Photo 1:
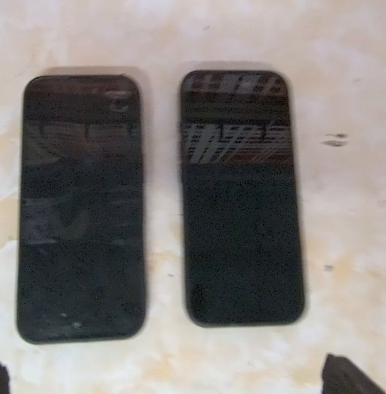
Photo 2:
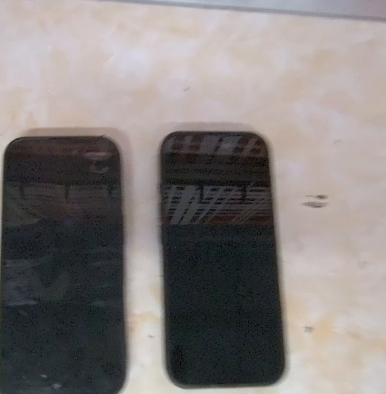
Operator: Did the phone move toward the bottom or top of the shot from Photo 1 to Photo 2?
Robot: bottom
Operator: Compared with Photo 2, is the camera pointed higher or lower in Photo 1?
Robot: lower
